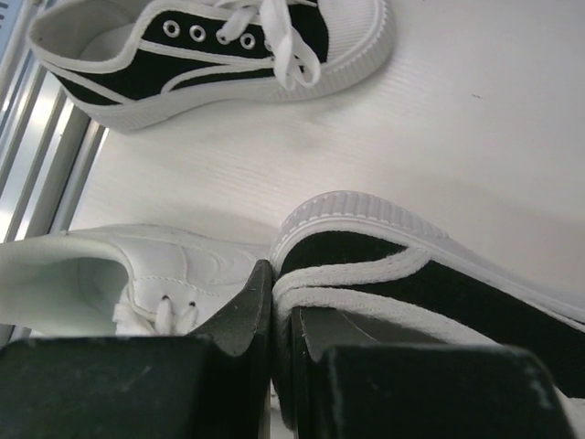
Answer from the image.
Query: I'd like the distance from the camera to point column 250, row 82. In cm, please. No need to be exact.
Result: About 25 centimeters from the camera.
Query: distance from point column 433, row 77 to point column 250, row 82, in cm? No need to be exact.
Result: That's roughly 13 centimeters.
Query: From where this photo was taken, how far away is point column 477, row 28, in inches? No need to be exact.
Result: About 10 inches from the camera.
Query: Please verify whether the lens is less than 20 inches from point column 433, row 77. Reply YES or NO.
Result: YES
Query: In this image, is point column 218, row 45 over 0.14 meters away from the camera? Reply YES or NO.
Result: YES
